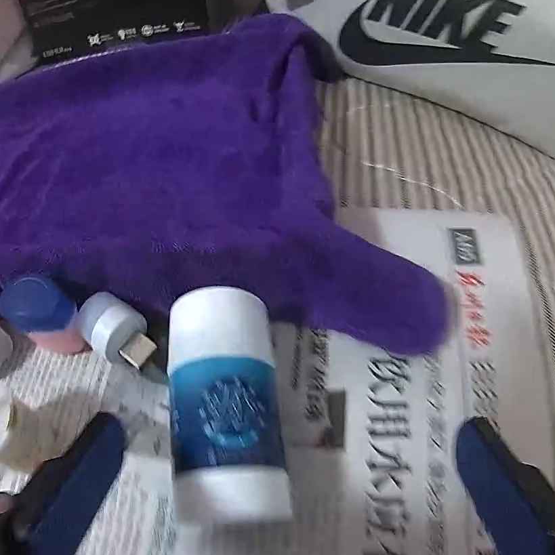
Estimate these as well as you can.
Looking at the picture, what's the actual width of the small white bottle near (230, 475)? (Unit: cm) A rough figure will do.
It measures about 3 cm.
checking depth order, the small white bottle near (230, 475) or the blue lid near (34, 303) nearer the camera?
The small white bottle is nearer the lens.
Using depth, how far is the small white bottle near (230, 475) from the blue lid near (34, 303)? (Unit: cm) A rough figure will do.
It comes to 10 cm.
